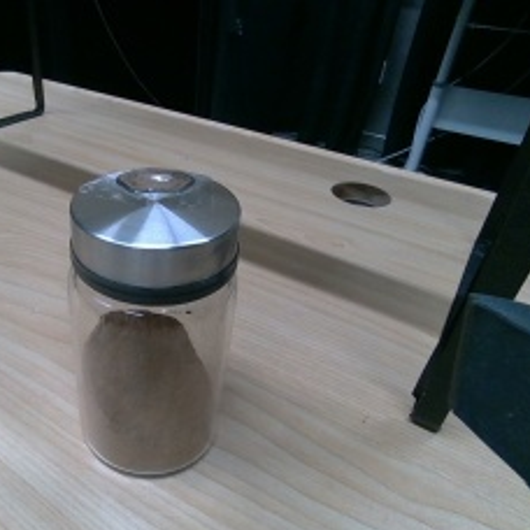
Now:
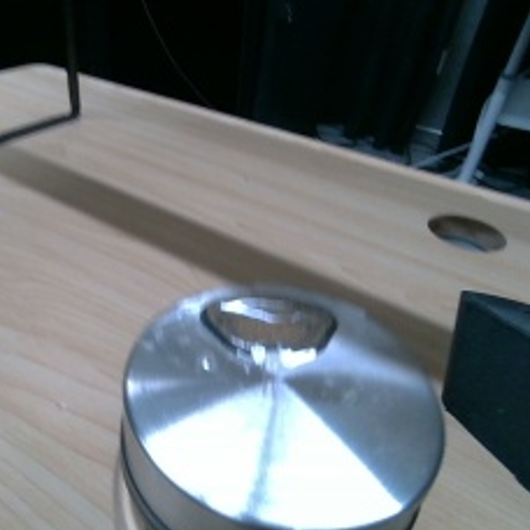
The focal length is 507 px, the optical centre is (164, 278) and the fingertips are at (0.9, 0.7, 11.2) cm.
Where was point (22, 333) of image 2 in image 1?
[2, 266]
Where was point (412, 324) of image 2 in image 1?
[307, 254]
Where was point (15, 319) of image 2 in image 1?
out of view
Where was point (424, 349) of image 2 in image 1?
[313, 270]
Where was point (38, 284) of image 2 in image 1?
[13, 234]
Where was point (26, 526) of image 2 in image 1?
[11, 378]
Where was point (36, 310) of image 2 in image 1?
[12, 251]
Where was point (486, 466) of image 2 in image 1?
[351, 339]
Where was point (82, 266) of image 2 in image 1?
[49, 221]
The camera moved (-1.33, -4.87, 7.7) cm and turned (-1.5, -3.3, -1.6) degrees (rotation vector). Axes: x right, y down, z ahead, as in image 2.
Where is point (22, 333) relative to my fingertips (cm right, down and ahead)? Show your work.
In image 1: (2, 266)
Lens distortion: small
Corrected for the turn = (2, 266) rotated by (1.5, 3.3, 1.6) degrees = (34, 249)
Shift in y = 249 - 333 = -84 px
Pixels from centre = 249 - 278 = -29 px
Depth = (focal length * move down - pixels from centre * move ahead) / shift = (507 * (-4.87) - (-29) * 7.7) / (-84) = (-2469.09 - (-223.3)) / (-84) = -2245.79 / (-84) = 26.7 cm
Right of the camera = (x - centre x) * depth / focal length = (22 - 164) * 26.7 / 507 = -7.5 cm
Down from the camera = (y - centre y) * depth / focal length = (333 - 278) * 26.7 / 507 = 2.9 cm
Offset = (right, down, depth) - fingertips = (-7.5, 2.9, 26.7) - (0.9, 0.7, 11.2) = (-8.4, 2.2, 15.5) cm
If I closed now, would that point be between the fingertips? no
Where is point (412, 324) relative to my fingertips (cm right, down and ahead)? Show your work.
In image 1: (307, 254)
Lens distortion: small
Corrected for the turn = (307, 254) rotated by (1.5, 3.3, 1.6) degrees = (340, 245)
Shift in y = 245 - 324 = -79 px
Pixels from centre = 245 - 278 = -33 px
Depth = (focal length * move down - pixels from centre * move ahead) / shift = (507 * (-4.87) - (-33) * 7.7) / (-79) = (-2469.09 - (-254.1)) / (-79) = -2214.99 / (-79) = 28.0 cm
Right of the camera ~ 13.9 cm
Down from the camera ~ 2.5 cm
Offset = (right, down, depth) - fingertips = (13.9, 2.5, 28.0) - (0.9, 0.7, 11.2) = (13.0, 1.8, 16.8) cm
If I closed now, would that point be between the fingertips? no
